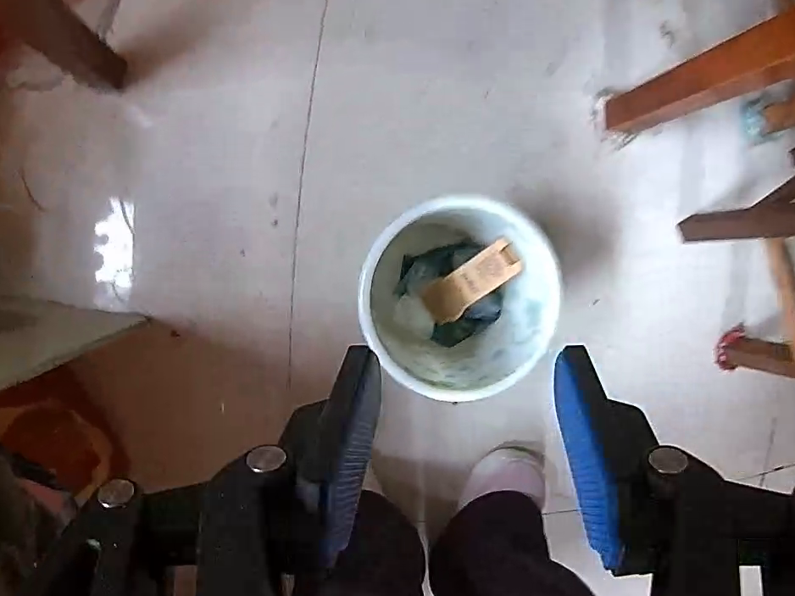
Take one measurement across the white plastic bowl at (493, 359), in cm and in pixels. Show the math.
Actual size: about 17.3 cm
Opposite edges: (459, 195), (459, 401)
Size in the image = 401 - 195 = 206 px
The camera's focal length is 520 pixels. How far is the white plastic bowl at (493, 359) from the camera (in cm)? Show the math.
Depth = focal length * actual size / size in the image = 520 * 17.3 / 206 = 43.7 cm
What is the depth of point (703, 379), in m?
0.68
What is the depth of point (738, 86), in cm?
42.6
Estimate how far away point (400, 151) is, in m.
0.58
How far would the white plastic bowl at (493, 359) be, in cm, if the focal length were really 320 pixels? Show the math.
Depth = focal length * actual size / size in the image = 320 * 17.3 / 206 = 26.9 cm
